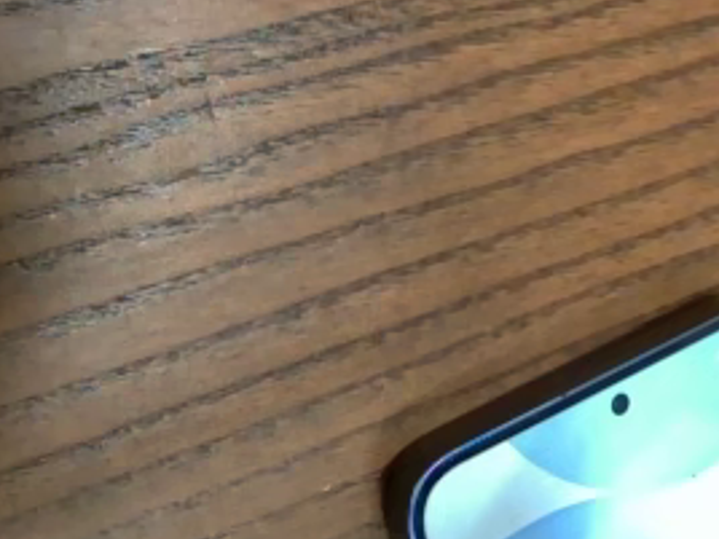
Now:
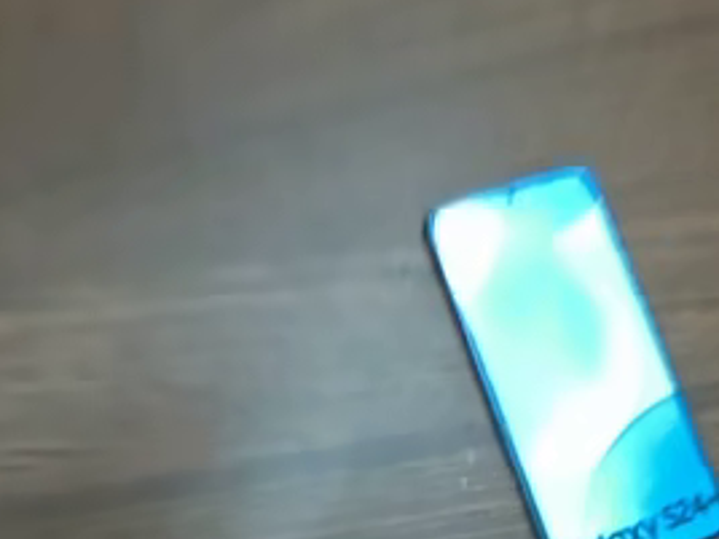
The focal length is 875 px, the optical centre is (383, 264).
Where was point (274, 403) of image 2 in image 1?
out of view
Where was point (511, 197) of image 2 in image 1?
[617, 401]
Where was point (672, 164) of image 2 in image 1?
out of view
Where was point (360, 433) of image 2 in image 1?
out of view
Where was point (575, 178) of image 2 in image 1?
out of view
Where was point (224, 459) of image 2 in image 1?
out of view
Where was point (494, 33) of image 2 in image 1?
out of view
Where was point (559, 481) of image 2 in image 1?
out of view
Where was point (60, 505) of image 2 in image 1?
out of view
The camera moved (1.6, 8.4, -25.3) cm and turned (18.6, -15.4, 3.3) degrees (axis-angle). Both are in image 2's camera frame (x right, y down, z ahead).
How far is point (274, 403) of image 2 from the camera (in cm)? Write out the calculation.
Match in image 1: out of view, so can't triangulate
Estimated depth ≈ 32.8 cm
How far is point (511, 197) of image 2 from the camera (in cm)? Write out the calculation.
Match in image 1: (617, 401)
Lens distortion: small
Without the rotation = (617, 401) rotated by (-18.6, 15.4, -3.3) degrees = (966, 736)
Disparity in y = 736 - 197 = 539 px
Pixels from centre = 736 - 264 = 472 px
Depth = (focal length × move down - pixels from centre × move ahead) / disparity = (875 × 8.4 - 472 × (-25.3)) / 539 = (7350 - (-11941.6)) / 539 = 19291.6 / 539 = 35.8 cm
